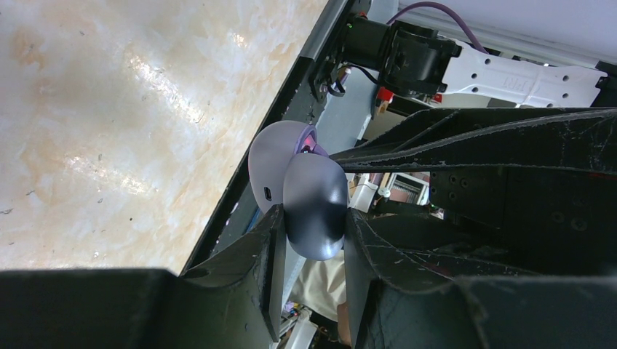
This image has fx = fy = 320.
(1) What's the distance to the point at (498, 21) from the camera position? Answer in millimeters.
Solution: 659 mm.
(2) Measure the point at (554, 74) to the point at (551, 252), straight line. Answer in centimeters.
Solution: 35 cm.
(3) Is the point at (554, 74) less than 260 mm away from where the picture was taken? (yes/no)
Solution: No.
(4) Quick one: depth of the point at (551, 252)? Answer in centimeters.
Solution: 14 cm.
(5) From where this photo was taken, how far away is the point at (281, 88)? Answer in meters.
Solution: 0.35 m.
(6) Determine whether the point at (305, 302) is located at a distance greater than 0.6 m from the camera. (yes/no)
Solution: Yes.
